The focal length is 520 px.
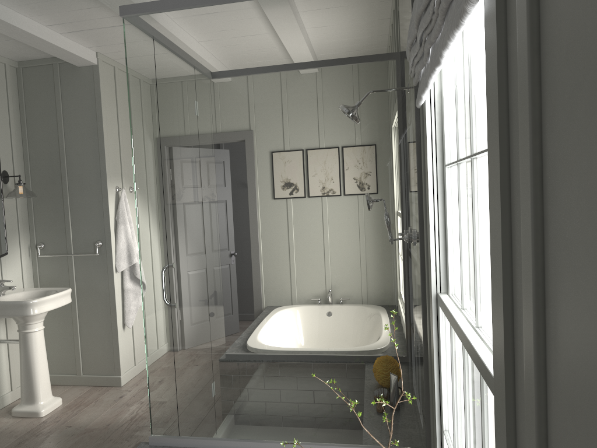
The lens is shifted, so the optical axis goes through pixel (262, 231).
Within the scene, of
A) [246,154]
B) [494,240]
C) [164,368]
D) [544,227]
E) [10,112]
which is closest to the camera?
[544,227]

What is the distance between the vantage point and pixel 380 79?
198cm

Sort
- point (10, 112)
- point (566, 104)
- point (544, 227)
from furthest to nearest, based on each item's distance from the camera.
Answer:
point (10, 112) → point (544, 227) → point (566, 104)

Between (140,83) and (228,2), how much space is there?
49cm

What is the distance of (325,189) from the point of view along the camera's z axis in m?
2.06

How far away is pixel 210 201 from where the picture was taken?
2159 millimetres

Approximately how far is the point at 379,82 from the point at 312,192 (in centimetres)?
49

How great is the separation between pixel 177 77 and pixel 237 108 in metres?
0.29

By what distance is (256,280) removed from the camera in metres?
2.14

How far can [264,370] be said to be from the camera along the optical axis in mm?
2163

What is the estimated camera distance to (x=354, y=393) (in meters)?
2.09

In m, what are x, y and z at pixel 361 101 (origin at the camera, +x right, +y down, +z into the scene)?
(0.38, -0.51, 2.00)

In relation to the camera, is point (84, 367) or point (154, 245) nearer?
point (154, 245)

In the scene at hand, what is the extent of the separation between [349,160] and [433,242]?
50cm

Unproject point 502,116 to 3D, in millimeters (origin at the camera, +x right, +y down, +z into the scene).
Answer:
(349, -168, 748)

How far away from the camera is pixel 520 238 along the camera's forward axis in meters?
0.71

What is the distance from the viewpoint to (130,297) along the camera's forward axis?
4.46 meters

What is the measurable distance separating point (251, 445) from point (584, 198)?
77.2 inches

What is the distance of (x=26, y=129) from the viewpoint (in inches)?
172

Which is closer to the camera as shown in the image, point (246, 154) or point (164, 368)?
point (246, 154)

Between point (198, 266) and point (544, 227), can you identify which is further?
point (198, 266)

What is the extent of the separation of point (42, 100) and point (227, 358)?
3189mm

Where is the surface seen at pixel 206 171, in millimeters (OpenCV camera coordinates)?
(-235, -254, 2154)
